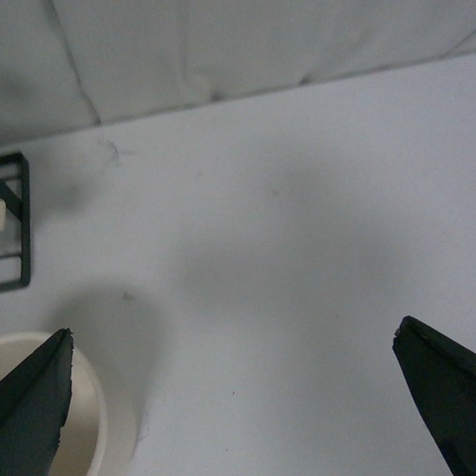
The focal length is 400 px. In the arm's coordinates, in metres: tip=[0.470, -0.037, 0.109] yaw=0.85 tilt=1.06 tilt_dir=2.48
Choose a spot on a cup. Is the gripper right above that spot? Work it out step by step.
Cup: at (101, 414)
Where the gripper would land: (225, 419)
Gap right in the picture ≈ -0.056 m
Gap up in the picture ≈ -0.008 m
Picture right, in the arm's axes = (cos(yaw), sin(yaw)) = (cos(0.85), sin(0.85)) = (0.660, 0.751)
Picture up, in the arm's axes = (-sin(yaw), cos(yaw)) = (-0.751, 0.660)
Move = gap right × picture right + gap up × picture up = -0.056 × (0.660, 0.751) + (-0.008) × (-0.751, 0.660) = (-0.031, -0.047) m
Goal = tip + move = (0.470, -0.037) + (-0.031, -0.047) = (0.439, -0.084) m
Distance to move = √((-0.031)² + (-0.047)²) = 0.056 m
Lined up (within 0.02 m)? 0.056 ≥ 0.02, so no
